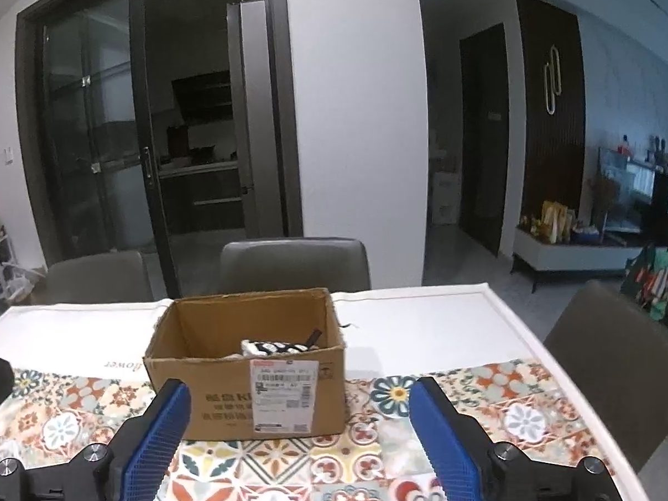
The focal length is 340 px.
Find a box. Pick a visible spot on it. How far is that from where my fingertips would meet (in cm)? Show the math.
Where the fingertips would meet: pixel (301, 383), depth ≈ 12.9 cm
Box: pixel (193, 341), depth ≈ 51.6 cm
Forward = object depth − fingertip depth = 51.6 − 12.9 = 38.7 cm
Right of the fingertips ≈ -16.6 cm
Down from the fingertips ≈ 4.5 cm
Straight-line distance = √(forward² + right² + down²) = √(38.7² + (-16.6)² + 4.5²) = 42.3 cm
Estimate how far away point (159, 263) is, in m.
1.769
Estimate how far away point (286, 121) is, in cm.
134.6
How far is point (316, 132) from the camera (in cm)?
136.4
